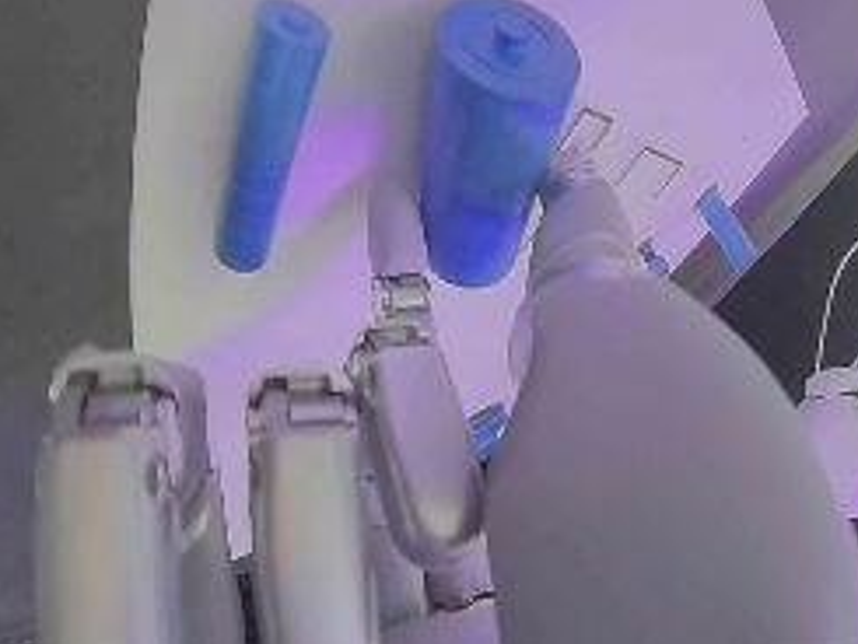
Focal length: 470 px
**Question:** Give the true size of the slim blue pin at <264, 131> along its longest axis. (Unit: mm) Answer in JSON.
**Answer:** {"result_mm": 49}

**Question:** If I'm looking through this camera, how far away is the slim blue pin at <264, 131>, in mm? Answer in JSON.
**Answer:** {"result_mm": 79}

